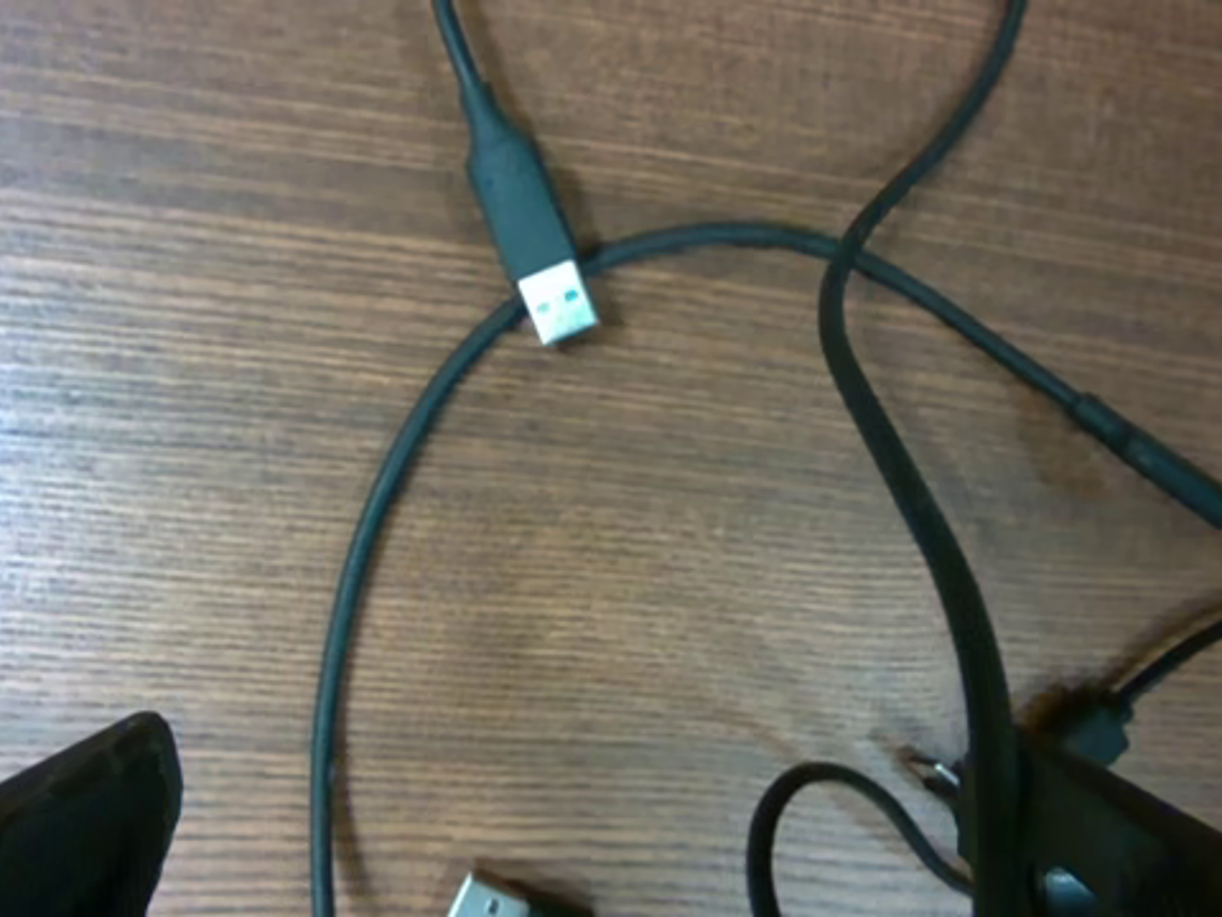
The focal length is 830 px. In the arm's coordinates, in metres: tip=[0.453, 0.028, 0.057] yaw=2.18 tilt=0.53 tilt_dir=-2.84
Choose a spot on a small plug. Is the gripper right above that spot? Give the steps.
Small plug: at (1136, 447)
Going straight down, the gripper lands at: (524, 660)
Error right in the picture ≈ 0.129 m
Error up in the picture ≈ 0.043 m
Picture right, in the arm's axes = (cos(yaw), sin(yaw)) = (cos(2.18), sin(2.18)) = (-0.572, 0.820)
Picture up, in the arm's axes = (-sin(yaw), cos(yaw)) = (-0.820, -0.572)
Move = error right × picture right + error up × picture up = 0.129 × (-0.572, 0.820) + 0.043 × (-0.820, -0.572) = (-0.109, 0.081) m
New position = tip + move = (0.453, 0.028) + (-0.109, 0.081) = (0.344, 0.109) m
Distance to move = √((-0.109)² + 0.081²) = 0.136 m
Lined up (within 0.02 m)? 0.136 ≥ 0.02, so no
